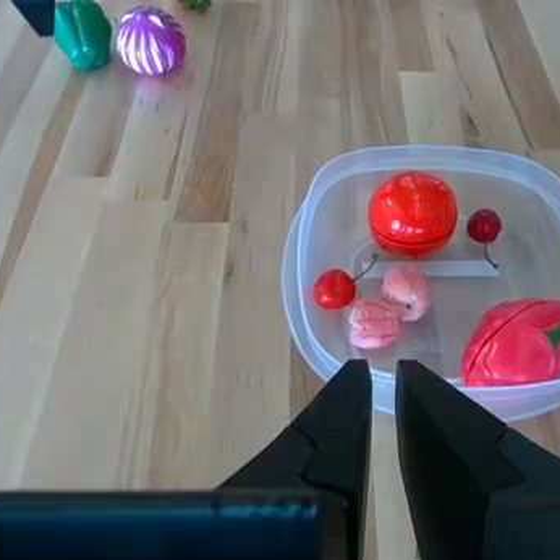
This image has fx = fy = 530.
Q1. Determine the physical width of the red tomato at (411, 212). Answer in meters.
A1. 0.053 meters

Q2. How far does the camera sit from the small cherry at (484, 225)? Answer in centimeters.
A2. 33.8 centimeters

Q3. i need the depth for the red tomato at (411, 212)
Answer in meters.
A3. 0.304 meters

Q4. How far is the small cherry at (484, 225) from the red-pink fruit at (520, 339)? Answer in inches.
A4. 3.9 inches

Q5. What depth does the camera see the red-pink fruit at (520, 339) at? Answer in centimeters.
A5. 26.7 centimeters

